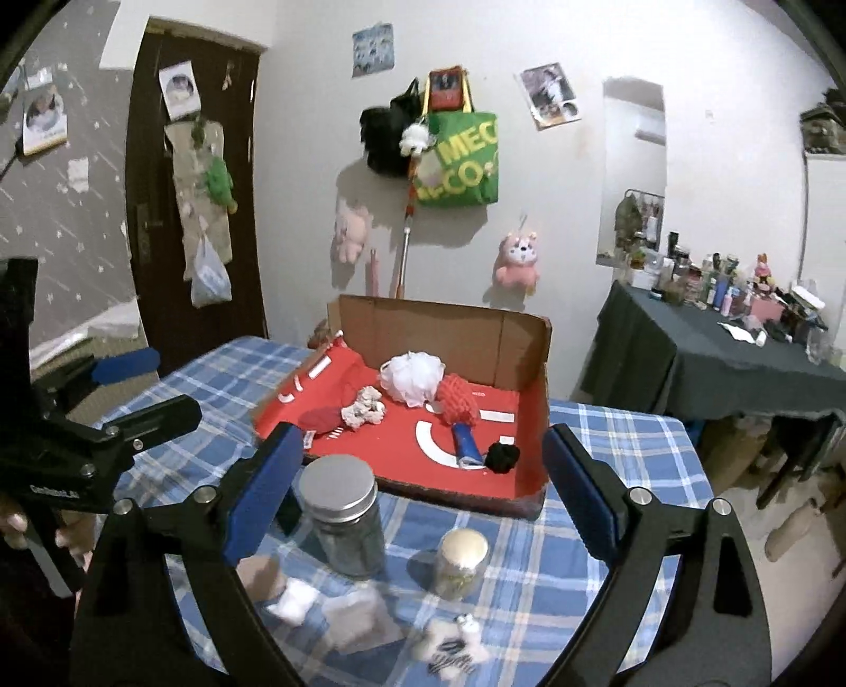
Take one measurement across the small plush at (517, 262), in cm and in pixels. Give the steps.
Physical size ≈ 21.3 cm
Endpoints: (517, 233), (517, 286)
Size in the image = 286 - 233 = 53 px
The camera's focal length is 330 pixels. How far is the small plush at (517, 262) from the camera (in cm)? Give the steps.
Distance from the camera = focal length · physical size / size in the image = 330 · 21.3 / 53 = 132.6 cm
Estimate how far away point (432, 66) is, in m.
1.05
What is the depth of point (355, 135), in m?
1.28
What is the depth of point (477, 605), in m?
0.21
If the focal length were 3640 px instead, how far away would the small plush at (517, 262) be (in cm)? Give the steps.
Distance from the camera = focal length · physical size / size in the image = 3640 · 21.3 / 53 = 1462.9 cm
